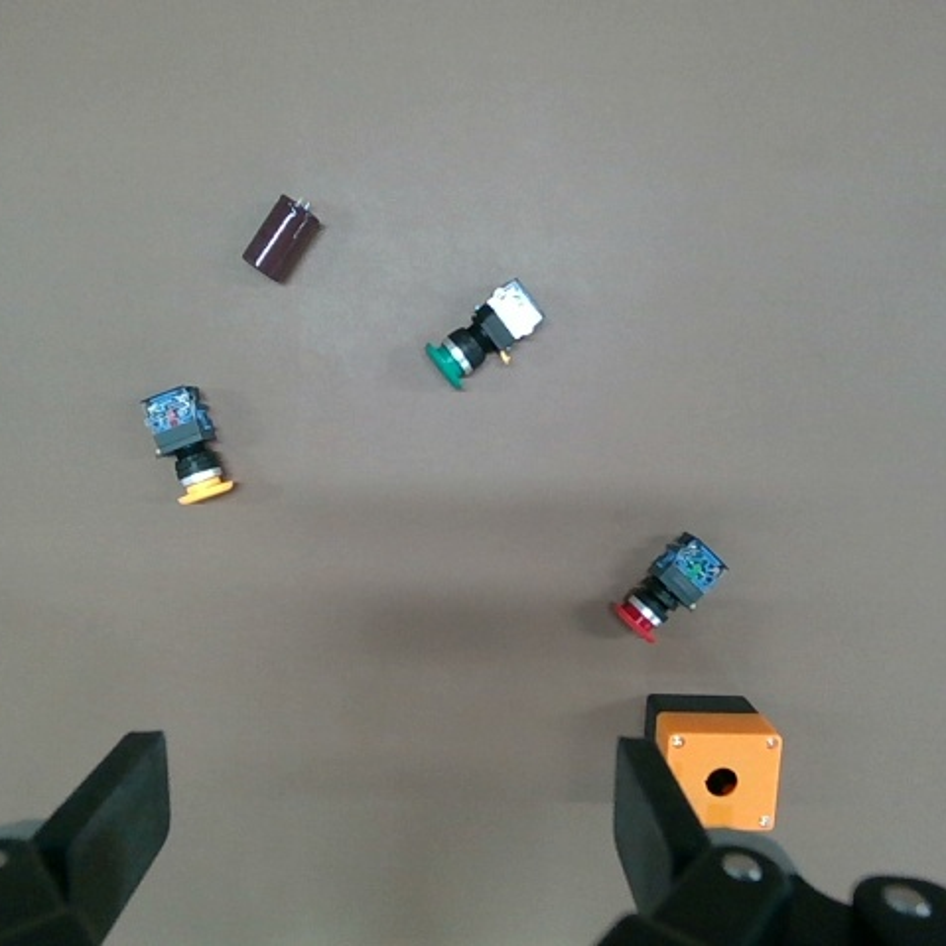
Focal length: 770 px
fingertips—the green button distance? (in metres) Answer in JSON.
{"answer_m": 0.384}
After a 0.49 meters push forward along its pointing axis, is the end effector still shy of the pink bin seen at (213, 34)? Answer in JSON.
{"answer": null}
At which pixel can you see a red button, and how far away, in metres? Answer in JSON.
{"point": [667, 586], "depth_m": 0.535}
